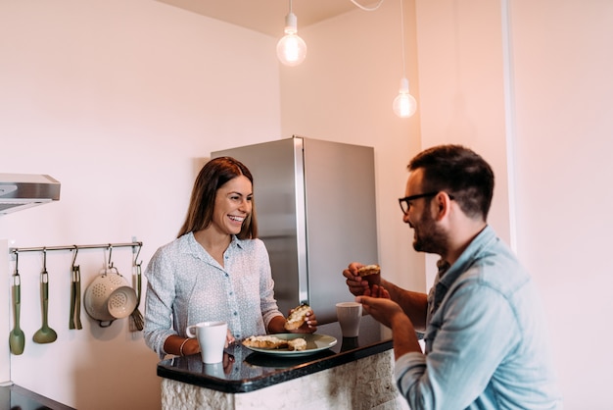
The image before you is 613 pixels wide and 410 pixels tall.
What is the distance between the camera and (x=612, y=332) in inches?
89.3

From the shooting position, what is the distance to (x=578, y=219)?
2.37 meters

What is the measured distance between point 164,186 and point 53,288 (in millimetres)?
779

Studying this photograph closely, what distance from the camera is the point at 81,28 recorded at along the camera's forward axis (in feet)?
8.89

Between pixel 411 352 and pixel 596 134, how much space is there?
1610mm

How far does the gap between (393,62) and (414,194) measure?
2.05 m

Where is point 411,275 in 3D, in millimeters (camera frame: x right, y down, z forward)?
(569, 379, 2994)

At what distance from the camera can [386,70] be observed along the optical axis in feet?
10.3

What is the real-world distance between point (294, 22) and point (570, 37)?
1307 mm

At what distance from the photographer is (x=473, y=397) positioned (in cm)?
108

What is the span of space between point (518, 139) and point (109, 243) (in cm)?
202

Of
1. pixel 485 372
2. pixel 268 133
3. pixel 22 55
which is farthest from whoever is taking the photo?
pixel 268 133

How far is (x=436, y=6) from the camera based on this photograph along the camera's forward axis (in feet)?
9.12

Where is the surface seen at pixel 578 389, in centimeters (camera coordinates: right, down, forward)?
(116, 79, 237)

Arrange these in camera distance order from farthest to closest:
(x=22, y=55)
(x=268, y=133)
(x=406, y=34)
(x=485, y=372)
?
(x=268, y=133) > (x=406, y=34) > (x=22, y=55) > (x=485, y=372)

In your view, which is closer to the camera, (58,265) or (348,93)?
(58,265)

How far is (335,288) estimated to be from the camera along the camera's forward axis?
2893 millimetres

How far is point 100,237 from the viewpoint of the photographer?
271cm

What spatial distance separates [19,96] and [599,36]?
8.30 feet

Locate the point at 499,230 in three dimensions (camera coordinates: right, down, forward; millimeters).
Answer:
(882, 118, 2525)

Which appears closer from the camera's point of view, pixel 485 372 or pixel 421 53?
pixel 485 372

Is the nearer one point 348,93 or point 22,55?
point 22,55

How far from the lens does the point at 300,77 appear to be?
11.8 ft
